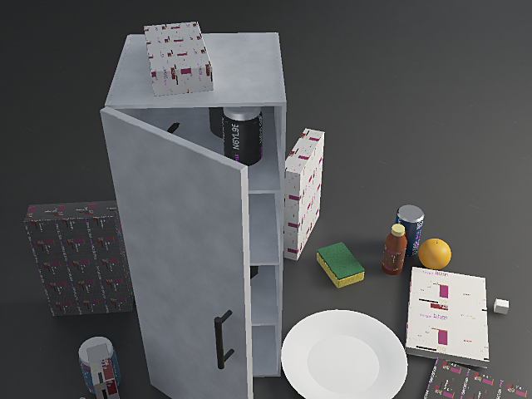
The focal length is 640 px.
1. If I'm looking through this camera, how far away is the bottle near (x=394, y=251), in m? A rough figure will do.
1.5 m
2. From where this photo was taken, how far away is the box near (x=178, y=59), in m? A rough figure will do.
0.9 m
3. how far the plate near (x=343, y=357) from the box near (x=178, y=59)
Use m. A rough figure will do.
0.7 m
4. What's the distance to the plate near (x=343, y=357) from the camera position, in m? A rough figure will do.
1.4 m
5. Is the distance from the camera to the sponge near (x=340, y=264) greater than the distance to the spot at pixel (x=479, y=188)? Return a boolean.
false
